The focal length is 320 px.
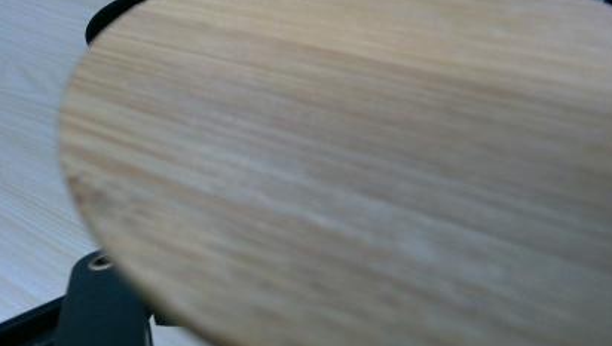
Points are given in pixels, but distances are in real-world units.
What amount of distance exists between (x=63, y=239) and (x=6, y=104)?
0.180m

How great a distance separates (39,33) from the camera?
1.232ft

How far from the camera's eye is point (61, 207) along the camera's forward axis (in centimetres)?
21.1

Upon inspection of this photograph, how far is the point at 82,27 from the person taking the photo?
390 millimetres

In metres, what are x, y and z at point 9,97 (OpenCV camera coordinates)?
(-0.272, -0.070, 0.291)

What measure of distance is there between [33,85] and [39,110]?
4.8 centimetres

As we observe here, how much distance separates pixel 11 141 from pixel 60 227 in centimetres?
11.2

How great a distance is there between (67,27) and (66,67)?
0.100 m

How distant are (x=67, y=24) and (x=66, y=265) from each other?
1.160 ft

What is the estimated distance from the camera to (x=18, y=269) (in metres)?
0.181

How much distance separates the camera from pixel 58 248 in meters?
0.191

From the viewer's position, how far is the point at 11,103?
0.286 metres

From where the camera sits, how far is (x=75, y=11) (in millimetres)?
422

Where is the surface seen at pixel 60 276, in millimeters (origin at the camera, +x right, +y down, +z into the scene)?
(-139, 59, 180)

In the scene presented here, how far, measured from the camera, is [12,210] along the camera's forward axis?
8.20 inches

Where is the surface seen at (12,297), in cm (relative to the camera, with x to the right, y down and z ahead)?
(-15.8, 6.7, 17.1)

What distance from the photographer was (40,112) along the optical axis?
0.278 m

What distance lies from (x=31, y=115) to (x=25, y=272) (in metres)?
0.163
